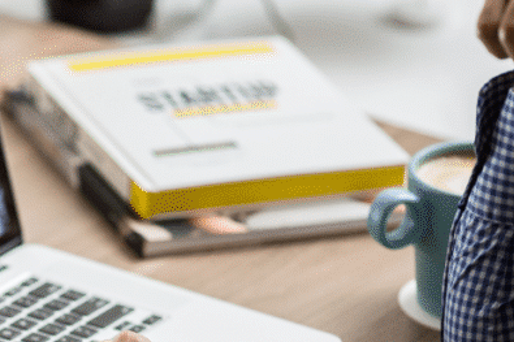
**Estimate the distance between the camera and the mint green coffee mug at pixel column 424, row 216. Give it in centimetres. Round it. Don't use digits.**
one hundred thirty-eight centimetres

